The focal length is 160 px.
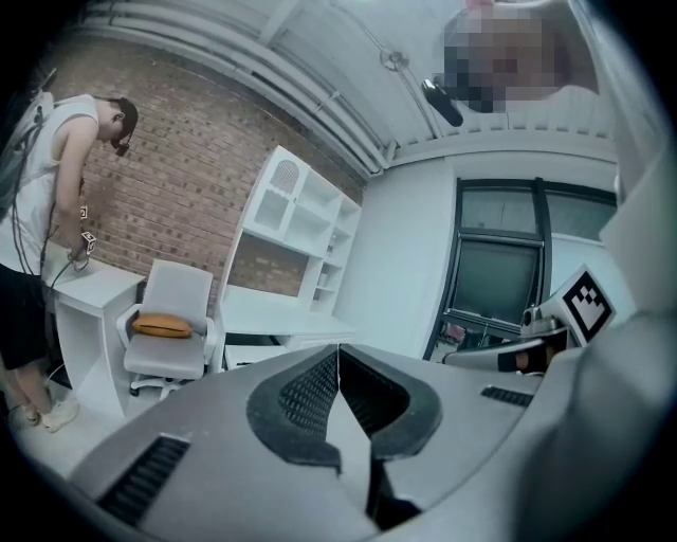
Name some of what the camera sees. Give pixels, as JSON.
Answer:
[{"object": "person", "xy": [41, 201]}]

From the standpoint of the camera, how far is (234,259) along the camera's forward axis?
1.147m

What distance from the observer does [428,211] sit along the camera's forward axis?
1422 millimetres

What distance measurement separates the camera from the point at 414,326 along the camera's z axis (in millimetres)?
1255

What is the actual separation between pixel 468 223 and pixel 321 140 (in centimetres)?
184.3

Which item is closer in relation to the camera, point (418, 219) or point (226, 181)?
point (226, 181)

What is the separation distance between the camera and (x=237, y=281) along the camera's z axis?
3.887 feet

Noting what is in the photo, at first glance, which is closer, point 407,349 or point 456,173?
point 407,349

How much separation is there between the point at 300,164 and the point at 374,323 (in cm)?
151.8

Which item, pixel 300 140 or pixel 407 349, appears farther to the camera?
pixel 300 140

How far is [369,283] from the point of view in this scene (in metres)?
1.643

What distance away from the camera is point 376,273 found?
1625mm

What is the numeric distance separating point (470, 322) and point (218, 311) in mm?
2002

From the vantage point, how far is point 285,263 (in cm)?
146.7

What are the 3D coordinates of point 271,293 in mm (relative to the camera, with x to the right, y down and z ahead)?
(-585, 216, 1335)

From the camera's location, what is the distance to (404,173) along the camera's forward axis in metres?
1.713

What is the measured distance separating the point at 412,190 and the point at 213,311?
7.411 ft

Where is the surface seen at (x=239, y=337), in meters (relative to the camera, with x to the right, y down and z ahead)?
(-0.607, 0.420, 0.855)
